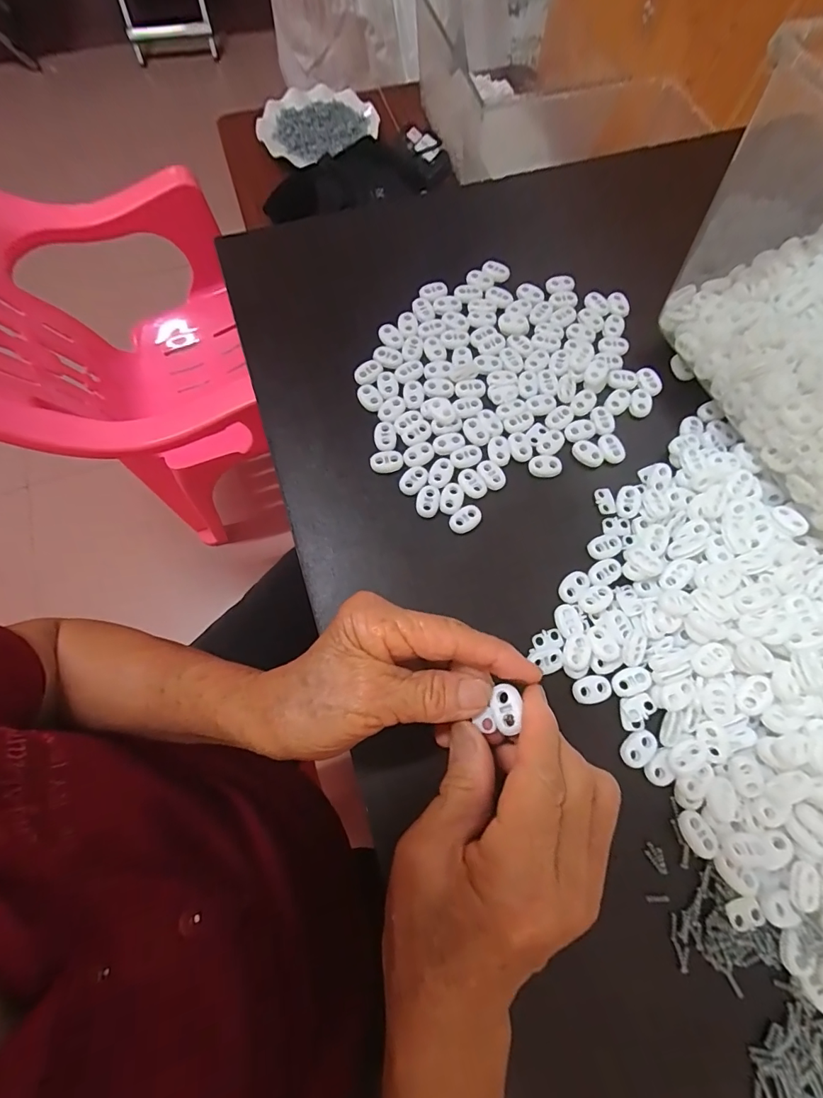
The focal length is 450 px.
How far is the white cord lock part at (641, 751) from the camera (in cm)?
25.7
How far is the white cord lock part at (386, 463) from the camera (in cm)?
31.1
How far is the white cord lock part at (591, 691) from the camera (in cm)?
26.9
